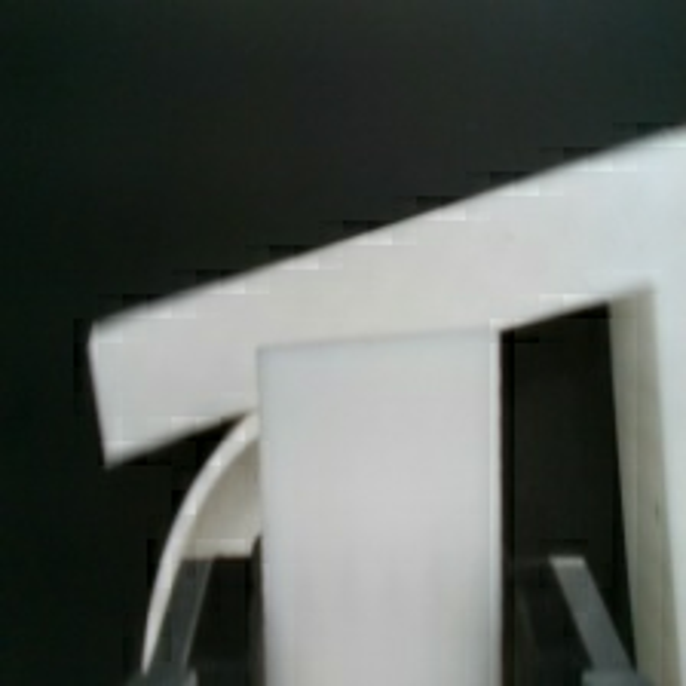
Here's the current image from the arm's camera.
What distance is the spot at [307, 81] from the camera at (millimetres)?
It's about 157 millimetres away.
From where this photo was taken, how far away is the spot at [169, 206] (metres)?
Depth: 0.165 metres.
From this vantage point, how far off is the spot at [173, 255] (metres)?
About 0.166 metres.
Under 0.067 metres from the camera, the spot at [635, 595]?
no
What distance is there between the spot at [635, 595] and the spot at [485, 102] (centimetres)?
My estimate is 9.9 centimetres.
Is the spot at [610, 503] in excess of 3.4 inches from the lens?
yes
